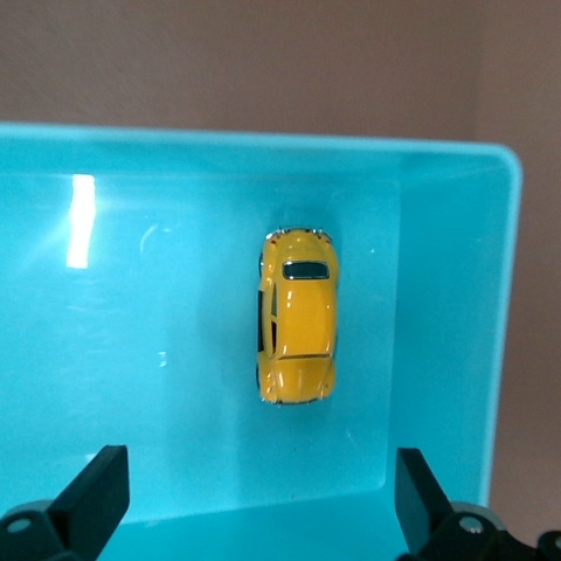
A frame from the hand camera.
The teal tray at (69,339) would fall on which page of a book spread, right or left, if the image is printed mirrored? right
Would the teal tray at (69,339) be on the left or right hand side of a person facing the camera head-on? right
